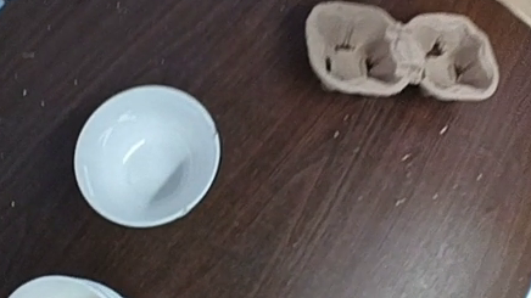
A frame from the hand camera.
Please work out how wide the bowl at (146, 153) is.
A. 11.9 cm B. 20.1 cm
A
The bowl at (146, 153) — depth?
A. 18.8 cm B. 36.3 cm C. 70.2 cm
B
